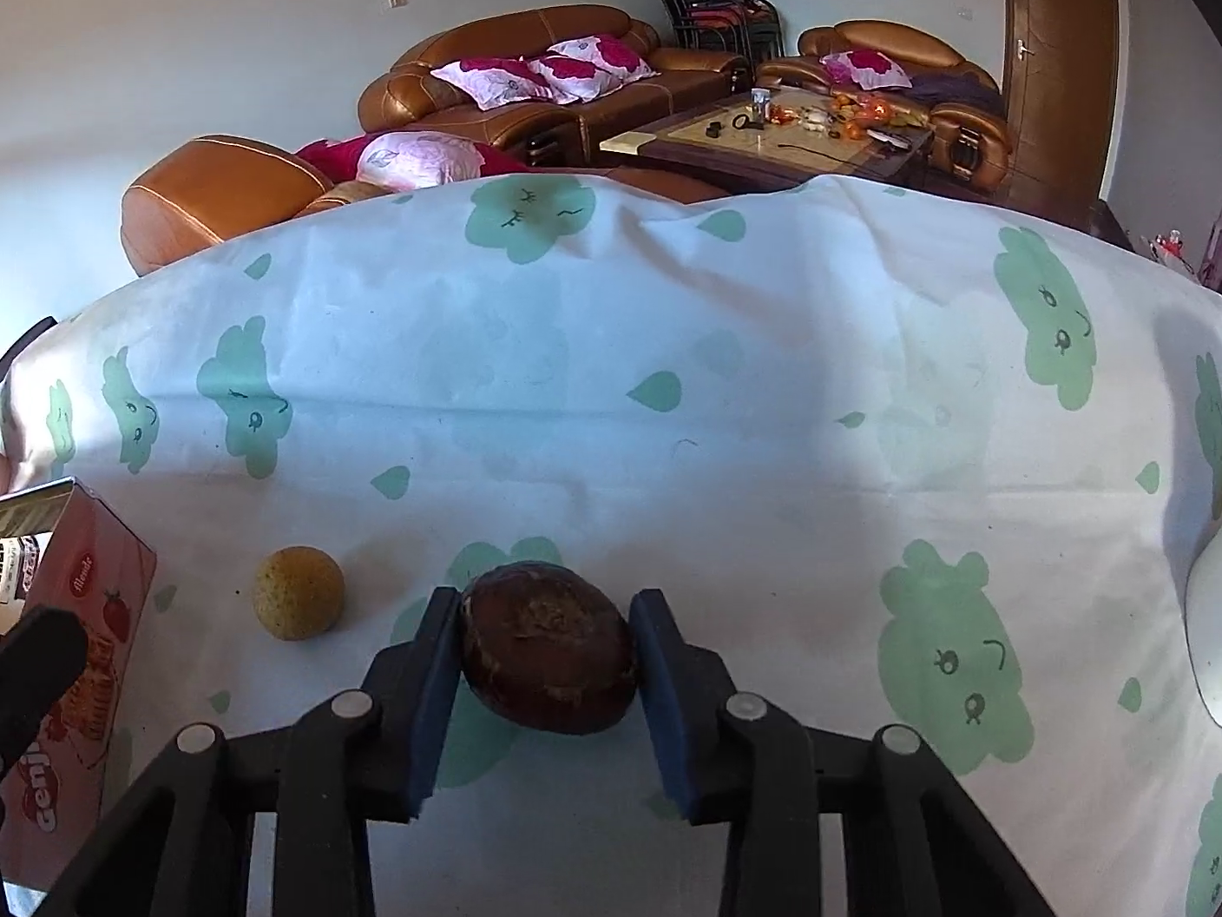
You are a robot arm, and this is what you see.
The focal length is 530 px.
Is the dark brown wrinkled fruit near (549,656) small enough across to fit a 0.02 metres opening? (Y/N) N.
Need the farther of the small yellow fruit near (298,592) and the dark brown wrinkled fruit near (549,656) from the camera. The small yellow fruit.
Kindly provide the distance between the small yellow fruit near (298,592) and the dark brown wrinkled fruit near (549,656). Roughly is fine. 7 centimetres.
